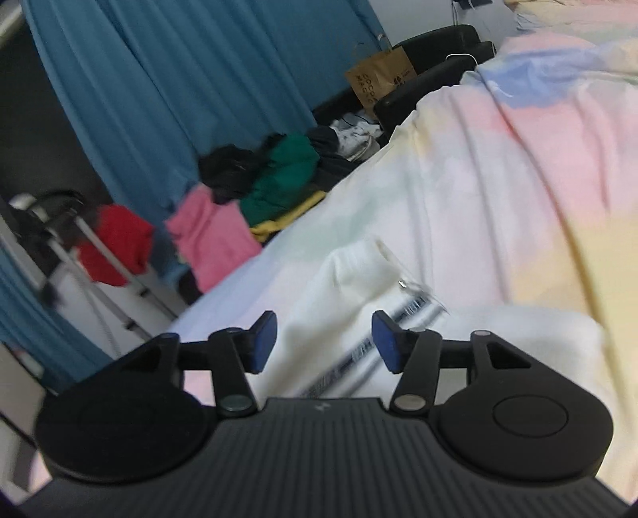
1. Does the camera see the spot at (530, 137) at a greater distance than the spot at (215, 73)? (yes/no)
No.
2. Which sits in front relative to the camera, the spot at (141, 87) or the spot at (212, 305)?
The spot at (212, 305).
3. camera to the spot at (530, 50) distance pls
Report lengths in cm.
42.9 cm.
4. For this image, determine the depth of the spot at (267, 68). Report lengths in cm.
126.5 cm.
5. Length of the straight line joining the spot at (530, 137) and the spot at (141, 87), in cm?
149.1 cm.
